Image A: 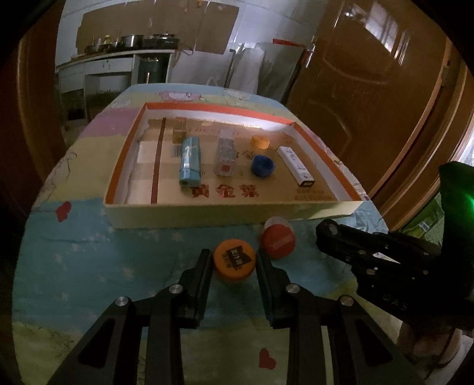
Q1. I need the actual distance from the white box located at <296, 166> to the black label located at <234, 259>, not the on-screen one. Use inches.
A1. roughly 7.2 inches

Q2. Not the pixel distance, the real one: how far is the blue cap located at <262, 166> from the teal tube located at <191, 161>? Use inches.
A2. roughly 3.6 inches

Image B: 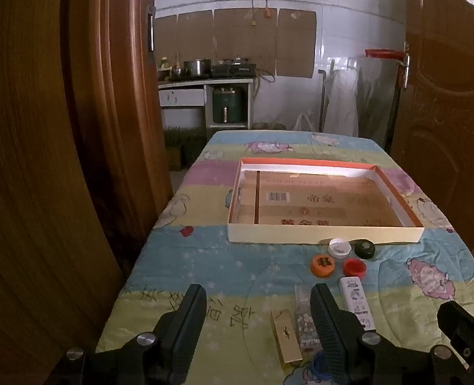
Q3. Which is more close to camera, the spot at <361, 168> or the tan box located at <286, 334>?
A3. the tan box located at <286, 334>

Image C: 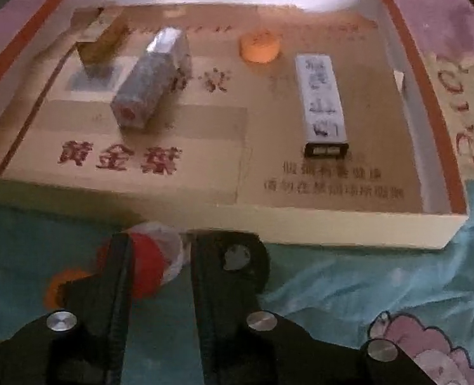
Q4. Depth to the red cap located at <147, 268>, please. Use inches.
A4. roughly 6.4 inches

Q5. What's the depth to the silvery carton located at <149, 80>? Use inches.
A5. roughly 9.0 inches

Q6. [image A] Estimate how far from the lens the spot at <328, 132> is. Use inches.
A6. roughly 28.3 inches

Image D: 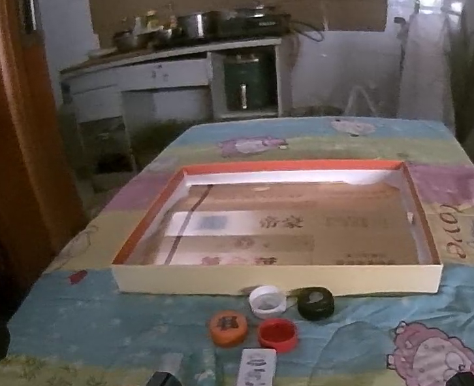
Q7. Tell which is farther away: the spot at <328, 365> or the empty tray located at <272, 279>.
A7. the empty tray located at <272, 279>

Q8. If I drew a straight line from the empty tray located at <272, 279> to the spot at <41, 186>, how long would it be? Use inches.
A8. roughly 12.2 inches

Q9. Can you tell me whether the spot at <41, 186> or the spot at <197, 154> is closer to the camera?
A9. the spot at <41, 186>

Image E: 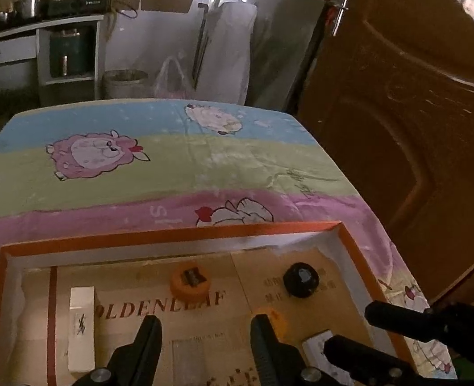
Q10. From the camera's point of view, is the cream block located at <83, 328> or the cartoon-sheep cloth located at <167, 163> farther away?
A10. the cartoon-sheep cloth

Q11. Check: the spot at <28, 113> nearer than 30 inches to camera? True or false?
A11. true

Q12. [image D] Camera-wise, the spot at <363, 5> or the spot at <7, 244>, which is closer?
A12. the spot at <7, 244>

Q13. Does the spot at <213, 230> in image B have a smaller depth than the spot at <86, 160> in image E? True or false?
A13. false

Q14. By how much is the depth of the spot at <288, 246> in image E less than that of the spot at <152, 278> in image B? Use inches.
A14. 1.7 inches

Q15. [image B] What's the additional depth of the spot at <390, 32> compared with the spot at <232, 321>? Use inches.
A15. roughly 58.0 inches

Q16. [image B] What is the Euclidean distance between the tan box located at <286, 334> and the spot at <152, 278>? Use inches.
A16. roughly 7.0 inches

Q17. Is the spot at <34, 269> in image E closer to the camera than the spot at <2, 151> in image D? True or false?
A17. true

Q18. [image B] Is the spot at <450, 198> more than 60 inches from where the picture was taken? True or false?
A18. false

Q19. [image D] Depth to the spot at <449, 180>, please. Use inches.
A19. roughly 20.0 inches

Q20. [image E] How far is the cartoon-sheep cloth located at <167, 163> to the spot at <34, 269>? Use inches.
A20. roughly 7.5 inches

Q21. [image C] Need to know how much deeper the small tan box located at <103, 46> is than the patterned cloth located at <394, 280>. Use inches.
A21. roughly 3.9 inches

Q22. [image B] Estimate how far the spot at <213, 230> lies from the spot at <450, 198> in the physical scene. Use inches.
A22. roughly 31.7 inches

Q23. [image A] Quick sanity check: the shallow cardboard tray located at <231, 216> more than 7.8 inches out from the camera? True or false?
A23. false

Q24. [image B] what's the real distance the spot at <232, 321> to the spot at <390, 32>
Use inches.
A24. roughly 104.3 inches

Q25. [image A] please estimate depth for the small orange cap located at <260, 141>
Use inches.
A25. roughly 10.5 inches

